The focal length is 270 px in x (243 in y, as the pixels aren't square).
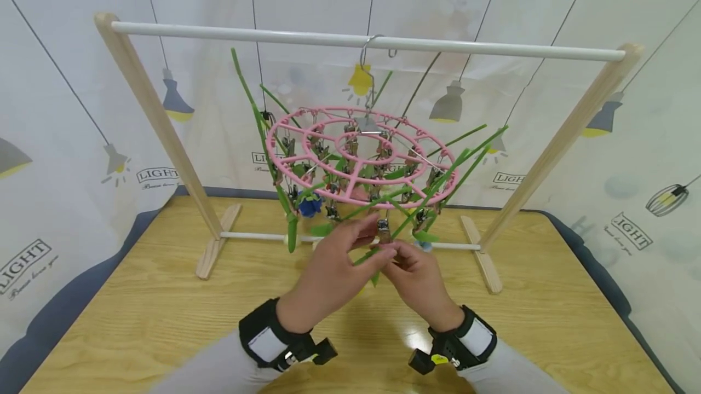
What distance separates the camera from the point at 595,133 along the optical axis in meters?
0.605

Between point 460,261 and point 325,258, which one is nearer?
point 325,258

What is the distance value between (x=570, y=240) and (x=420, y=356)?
544 millimetres

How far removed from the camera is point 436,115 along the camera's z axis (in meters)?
0.583

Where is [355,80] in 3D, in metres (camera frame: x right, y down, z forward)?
(0.011, -0.252, 0.532)

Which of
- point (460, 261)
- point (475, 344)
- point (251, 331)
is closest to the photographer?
point (251, 331)

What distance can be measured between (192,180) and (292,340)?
35.0cm

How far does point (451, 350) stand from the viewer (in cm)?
34.9

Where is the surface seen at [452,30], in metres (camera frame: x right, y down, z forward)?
(0.175, -0.317, 0.469)

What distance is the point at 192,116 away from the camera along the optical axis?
0.538 m

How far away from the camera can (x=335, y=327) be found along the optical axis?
1.577 feet

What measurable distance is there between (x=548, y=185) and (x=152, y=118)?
2.780 ft

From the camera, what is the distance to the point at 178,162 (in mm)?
448

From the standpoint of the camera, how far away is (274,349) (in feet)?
0.963

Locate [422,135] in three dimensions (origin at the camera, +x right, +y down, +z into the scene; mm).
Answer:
(132, -125, 498)

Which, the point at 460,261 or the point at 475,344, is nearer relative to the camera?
the point at 475,344

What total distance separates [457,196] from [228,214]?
58.0 centimetres

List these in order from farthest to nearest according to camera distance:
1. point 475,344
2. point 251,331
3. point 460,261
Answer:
point 460,261
point 475,344
point 251,331

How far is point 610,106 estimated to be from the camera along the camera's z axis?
522mm

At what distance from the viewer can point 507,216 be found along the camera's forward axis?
525mm

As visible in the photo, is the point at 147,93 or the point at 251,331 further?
the point at 147,93

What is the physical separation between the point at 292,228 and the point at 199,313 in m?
0.253

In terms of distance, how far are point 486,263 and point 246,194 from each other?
588mm
